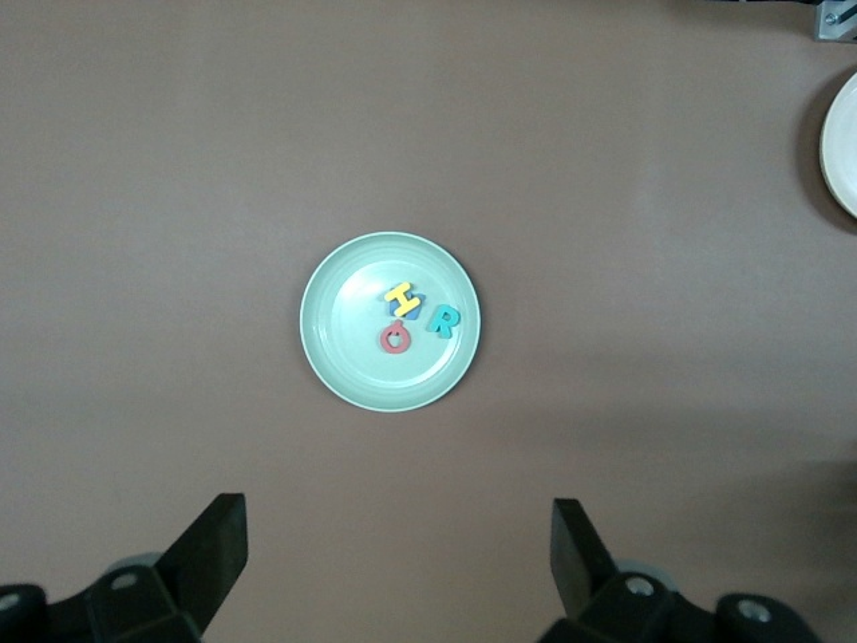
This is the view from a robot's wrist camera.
(1) quick check: the mint green plate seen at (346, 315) left or right of the tool tip
[1] left
[2] right
Solution: [1] left
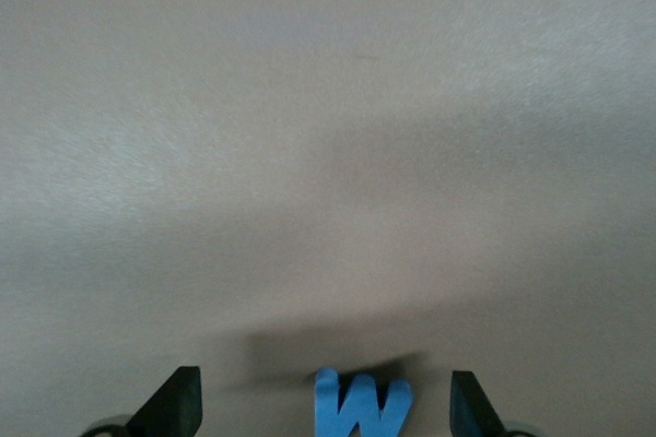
(2) quick check: the blue letter left or right of the tool tip
[1] left
[2] right
Solution: [2] right
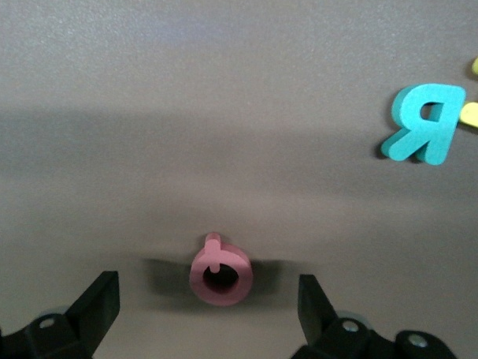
(3) quick check: the blue letter left or right of the tool tip
[1] left
[2] right
Solution: [2] right
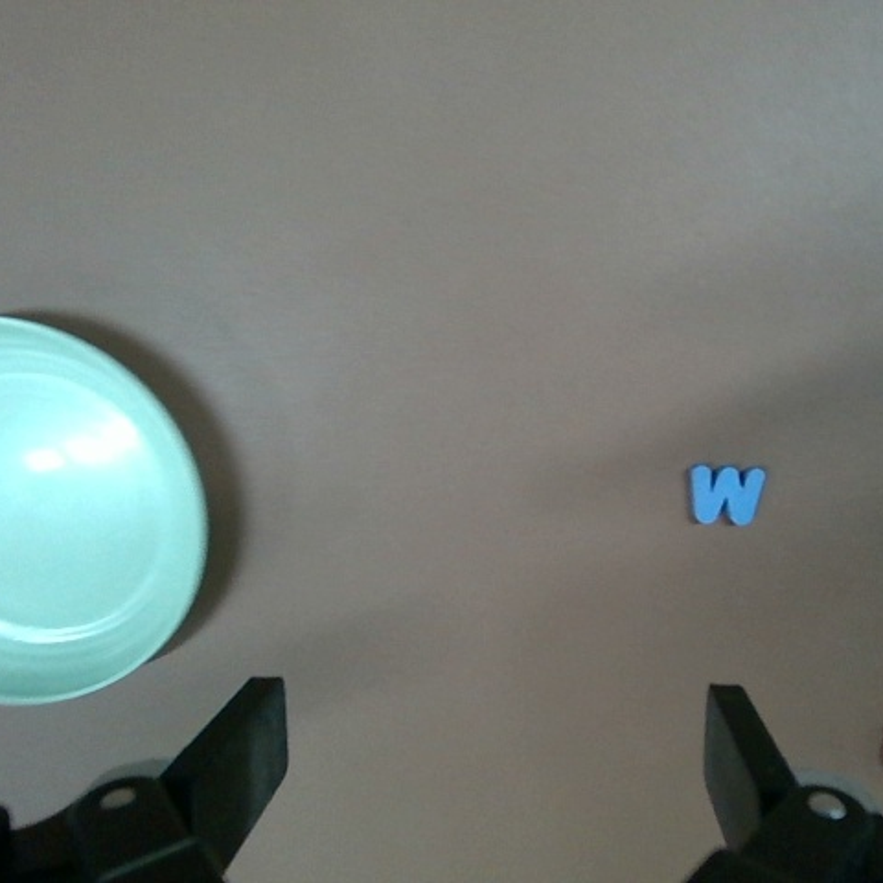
(4) quick check: the mint green plate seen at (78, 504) left or right of the tool tip
[1] right
[2] left
Solution: [2] left
